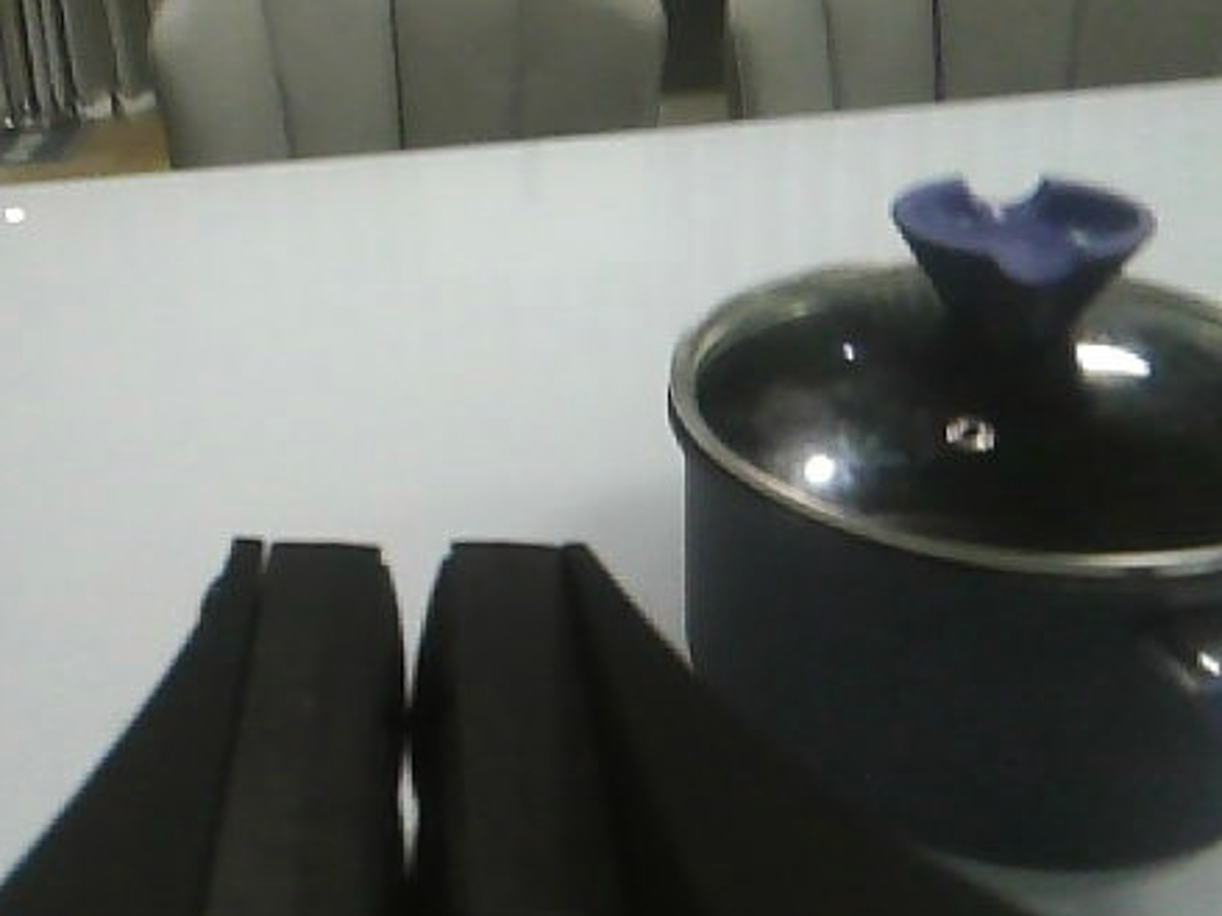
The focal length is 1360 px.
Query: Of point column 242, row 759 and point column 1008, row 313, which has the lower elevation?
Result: It's point column 1008, row 313.
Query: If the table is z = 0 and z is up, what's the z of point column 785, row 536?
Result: It's 7.5 centimeters up.
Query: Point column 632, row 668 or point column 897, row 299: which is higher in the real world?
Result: Point column 632, row 668 is higher.
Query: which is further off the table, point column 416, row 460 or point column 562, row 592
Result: It's point column 562, row 592.
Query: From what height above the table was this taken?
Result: The camera is at 26.6 centimeters.
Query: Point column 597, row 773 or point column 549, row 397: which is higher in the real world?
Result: It's point column 597, row 773.
